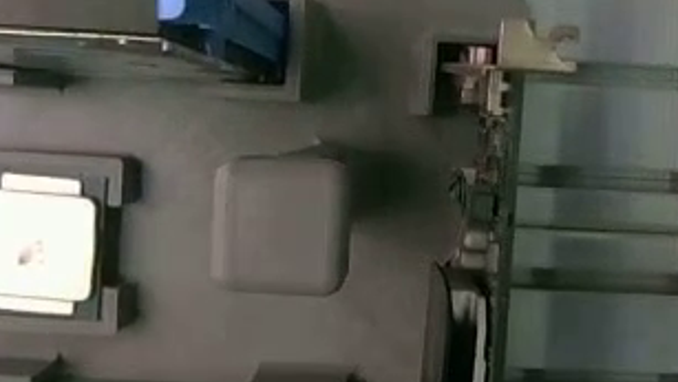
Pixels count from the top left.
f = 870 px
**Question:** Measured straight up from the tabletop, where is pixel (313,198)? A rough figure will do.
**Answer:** ~146 millimetres

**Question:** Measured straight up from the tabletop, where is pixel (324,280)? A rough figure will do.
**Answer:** ~146 millimetres

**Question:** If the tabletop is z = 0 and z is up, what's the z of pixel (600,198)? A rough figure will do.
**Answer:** ~0 millimetres

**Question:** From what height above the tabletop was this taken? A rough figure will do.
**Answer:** ~332 millimetres

